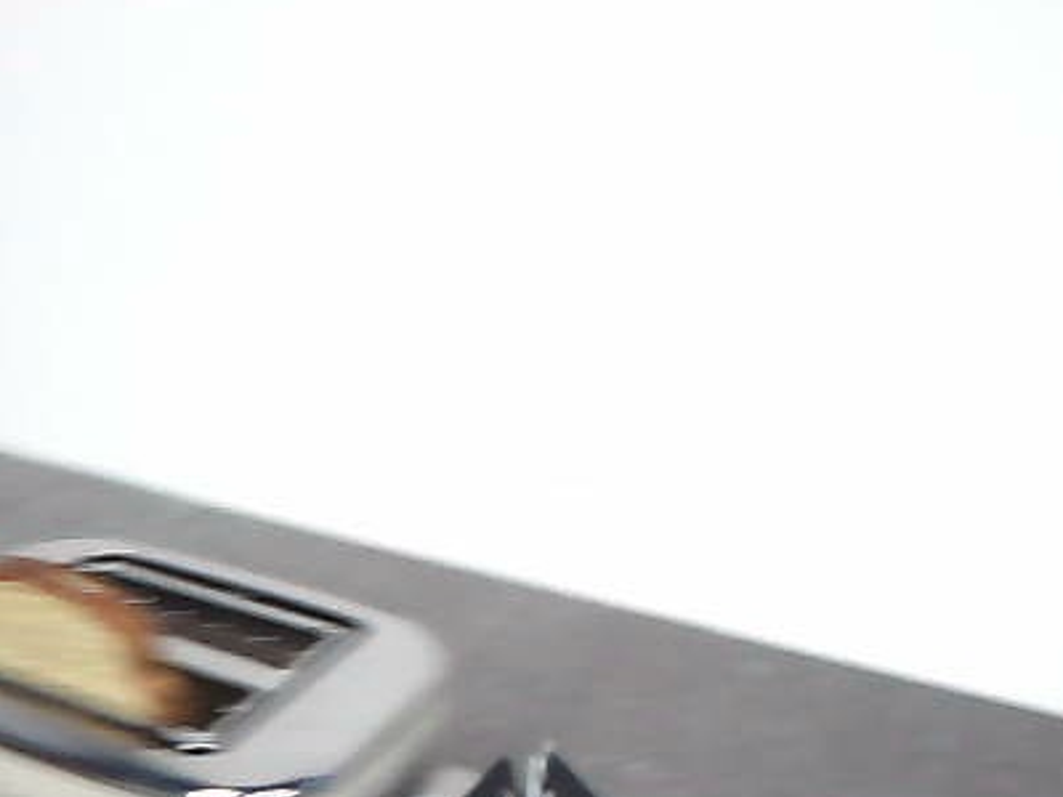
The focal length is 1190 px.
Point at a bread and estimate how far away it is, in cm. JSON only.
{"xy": [49, 628], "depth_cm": 48.8}
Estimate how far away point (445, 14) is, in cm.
79.2
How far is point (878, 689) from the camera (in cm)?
83.6
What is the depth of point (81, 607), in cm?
47.7
